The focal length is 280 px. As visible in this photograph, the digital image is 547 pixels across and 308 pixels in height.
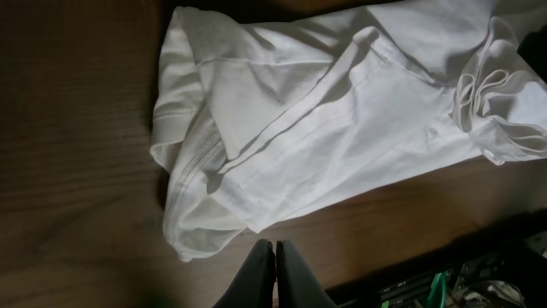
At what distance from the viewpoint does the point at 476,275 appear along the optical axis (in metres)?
0.413

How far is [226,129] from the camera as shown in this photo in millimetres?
168

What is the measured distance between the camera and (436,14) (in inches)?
8.50

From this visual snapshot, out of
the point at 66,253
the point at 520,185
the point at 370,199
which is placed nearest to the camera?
the point at 66,253

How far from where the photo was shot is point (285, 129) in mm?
178

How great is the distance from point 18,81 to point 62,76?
0.86 inches

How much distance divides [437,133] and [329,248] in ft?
0.537

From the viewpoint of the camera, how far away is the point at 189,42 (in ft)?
0.528

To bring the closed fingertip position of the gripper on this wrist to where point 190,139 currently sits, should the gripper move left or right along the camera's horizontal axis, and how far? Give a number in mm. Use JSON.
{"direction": "left", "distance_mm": 54}

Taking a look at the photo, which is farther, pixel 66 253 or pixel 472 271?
pixel 472 271

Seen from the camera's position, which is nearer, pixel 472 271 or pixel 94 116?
pixel 94 116

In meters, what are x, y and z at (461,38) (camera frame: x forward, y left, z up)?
(0.226, -0.153, 0.095)

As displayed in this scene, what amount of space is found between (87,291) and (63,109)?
0.521 ft

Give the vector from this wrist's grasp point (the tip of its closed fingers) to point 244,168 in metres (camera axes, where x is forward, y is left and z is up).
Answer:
(0.082, 0.019, 0.025)

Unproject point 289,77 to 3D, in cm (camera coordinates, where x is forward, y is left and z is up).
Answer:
(17.2, -0.8, 4.8)

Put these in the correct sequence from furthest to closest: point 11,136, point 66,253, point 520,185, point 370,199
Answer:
1. point 520,185
2. point 370,199
3. point 66,253
4. point 11,136

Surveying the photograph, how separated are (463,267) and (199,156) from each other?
41.5 centimetres

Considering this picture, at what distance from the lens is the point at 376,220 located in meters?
0.319

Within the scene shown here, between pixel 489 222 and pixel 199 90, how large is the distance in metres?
0.461

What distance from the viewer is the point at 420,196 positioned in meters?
0.328

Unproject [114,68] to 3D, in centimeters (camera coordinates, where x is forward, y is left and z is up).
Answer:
(16.9, 9.9, 5.3)

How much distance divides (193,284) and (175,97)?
188mm

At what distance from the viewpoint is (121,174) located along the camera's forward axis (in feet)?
0.652

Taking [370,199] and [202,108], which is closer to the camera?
[202,108]

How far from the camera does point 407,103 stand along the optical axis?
0.691ft

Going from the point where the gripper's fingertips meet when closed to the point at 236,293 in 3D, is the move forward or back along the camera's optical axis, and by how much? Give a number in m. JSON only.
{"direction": "back", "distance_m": 0.036}

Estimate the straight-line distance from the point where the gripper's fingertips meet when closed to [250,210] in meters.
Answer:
0.098
